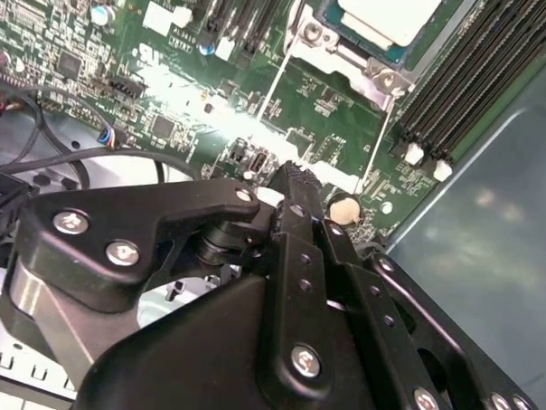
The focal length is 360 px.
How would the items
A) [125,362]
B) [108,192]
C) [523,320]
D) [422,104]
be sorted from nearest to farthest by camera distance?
[125,362], [108,192], [422,104], [523,320]

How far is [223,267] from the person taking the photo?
114 mm

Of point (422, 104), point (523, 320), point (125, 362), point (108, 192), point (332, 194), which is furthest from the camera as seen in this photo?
point (523, 320)

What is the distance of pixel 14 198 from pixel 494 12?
9.82 inches

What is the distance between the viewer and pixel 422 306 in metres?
0.105

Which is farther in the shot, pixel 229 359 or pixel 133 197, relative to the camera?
pixel 133 197

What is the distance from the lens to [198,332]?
64 mm

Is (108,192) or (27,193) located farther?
(27,193)

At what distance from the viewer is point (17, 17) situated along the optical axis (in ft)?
0.600

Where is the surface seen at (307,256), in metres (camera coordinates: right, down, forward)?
(0.009, 0.013, 0.094)

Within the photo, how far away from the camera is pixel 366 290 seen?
0.304 feet

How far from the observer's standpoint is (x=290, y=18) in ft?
0.583

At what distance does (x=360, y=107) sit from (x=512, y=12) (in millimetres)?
82

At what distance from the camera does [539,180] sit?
0.165 m

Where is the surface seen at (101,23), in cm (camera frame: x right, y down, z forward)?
(-8.5, -9.0, 17.5)

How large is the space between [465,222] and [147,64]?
0.195 m

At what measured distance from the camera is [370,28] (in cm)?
17.4

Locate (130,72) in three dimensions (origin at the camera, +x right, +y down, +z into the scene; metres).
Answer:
(-0.078, -0.073, 0.196)

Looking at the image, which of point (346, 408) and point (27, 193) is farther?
point (27, 193)

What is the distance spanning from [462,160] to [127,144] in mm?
201

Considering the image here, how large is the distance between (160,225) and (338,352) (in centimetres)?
4.9

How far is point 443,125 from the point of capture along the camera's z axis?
0.201 metres
